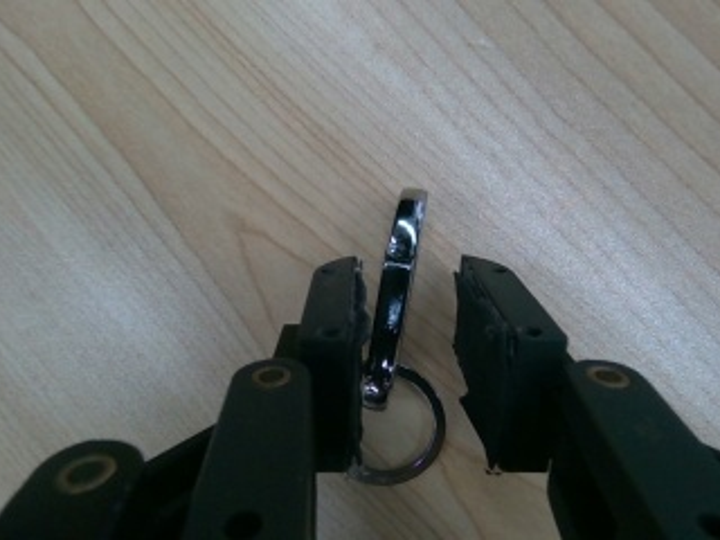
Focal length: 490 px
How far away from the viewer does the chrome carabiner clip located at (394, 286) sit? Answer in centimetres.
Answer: 8.5 cm
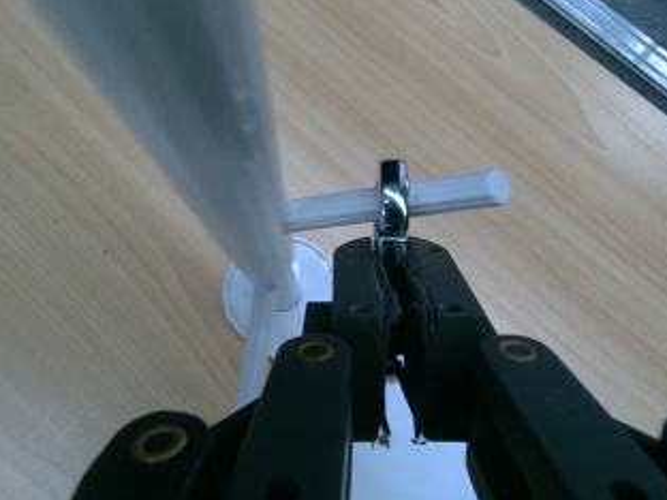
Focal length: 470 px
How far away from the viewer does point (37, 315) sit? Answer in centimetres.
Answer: 24.2 cm
